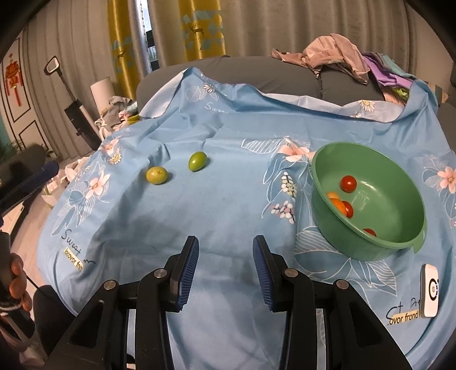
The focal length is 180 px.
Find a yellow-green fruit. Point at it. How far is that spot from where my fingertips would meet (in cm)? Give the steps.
Where the fingertips would meet: at (228, 243), depth ≈ 12.9 cm
Yellow-green fruit: at (157, 175), depth ≈ 31.8 cm
Ahead = object depth - fingertip depth = 31.8 - 12.9 = 18.9 cm
Right of the fingertips ≈ -13.5 cm
Down from the fingertips ≈ -7.4 cm
Distance = √(ahead² + right² + down²) = √(18.9² + (-13.5)² + (-7.4)²) = 24.4 cm
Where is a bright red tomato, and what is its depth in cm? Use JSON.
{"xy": [349, 181], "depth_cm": 25.5}
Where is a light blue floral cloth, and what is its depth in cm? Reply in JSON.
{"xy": [113, 225], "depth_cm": 24.3}
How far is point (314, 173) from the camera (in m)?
0.201
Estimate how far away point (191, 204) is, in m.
0.289
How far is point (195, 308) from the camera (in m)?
0.169
